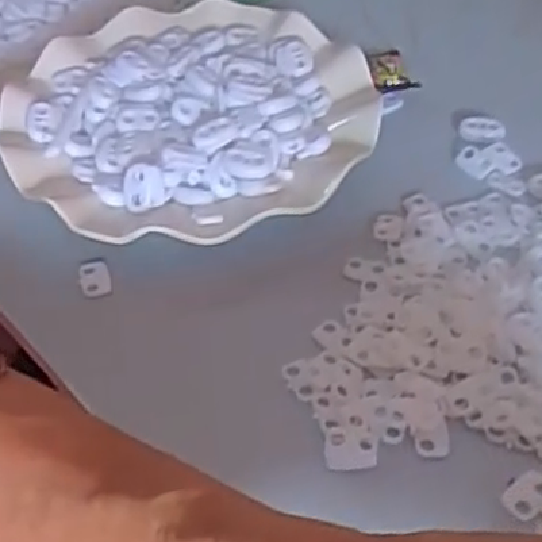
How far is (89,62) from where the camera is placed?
44.5cm

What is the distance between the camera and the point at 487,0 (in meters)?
0.514

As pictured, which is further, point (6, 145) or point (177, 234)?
point (6, 145)

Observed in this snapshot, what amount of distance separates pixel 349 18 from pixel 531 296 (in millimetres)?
242

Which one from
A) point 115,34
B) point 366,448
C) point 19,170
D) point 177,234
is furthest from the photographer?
point 115,34

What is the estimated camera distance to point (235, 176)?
379mm

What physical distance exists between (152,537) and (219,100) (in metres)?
0.237

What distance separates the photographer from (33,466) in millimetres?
246

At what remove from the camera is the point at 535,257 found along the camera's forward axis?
1.178 ft

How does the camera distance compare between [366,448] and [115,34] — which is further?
[115,34]

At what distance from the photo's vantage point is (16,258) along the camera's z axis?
0.406 metres

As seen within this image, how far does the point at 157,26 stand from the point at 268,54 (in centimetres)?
7.3

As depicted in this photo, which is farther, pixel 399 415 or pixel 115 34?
pixel 115 34

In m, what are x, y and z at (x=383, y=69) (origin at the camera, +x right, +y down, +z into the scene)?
(0.058, -0.105, 0.441)

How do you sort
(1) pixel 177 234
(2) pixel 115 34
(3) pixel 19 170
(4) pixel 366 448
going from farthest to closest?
(2) pixel 115 34
(3) pixel 19 170
(1) pixel 177 234
(4) pixel 366 448

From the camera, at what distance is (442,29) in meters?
0.497

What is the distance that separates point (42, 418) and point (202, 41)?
0.250 metres

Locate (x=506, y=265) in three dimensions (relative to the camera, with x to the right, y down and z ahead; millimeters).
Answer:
(98, -3, 362)

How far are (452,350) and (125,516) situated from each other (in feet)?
0.487

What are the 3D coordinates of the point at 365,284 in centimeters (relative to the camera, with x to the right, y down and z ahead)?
(3.9, 0.5, 35.9)

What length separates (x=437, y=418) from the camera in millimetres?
308

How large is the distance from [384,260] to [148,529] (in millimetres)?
179

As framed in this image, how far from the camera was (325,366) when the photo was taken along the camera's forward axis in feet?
1.079
